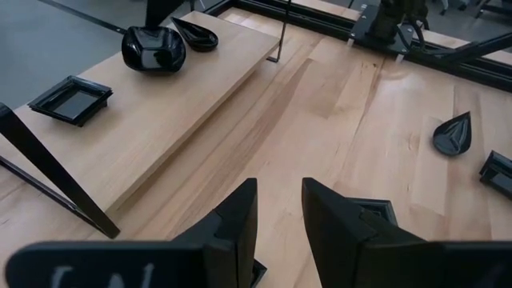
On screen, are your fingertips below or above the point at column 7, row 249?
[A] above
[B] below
A
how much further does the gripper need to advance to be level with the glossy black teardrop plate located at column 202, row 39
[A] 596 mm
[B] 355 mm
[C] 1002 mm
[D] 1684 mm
B
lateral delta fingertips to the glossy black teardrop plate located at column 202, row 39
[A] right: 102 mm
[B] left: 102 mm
B
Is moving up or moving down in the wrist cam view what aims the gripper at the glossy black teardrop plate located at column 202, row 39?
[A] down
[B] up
B
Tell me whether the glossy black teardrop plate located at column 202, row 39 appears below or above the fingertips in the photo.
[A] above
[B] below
A
